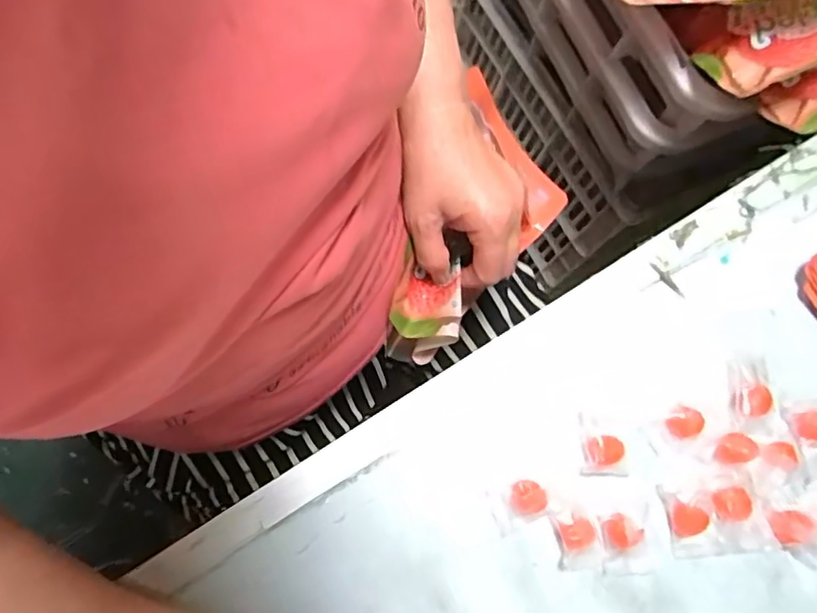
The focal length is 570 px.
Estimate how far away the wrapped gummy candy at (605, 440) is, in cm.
36.6
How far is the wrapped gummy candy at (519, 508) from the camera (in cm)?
36.2
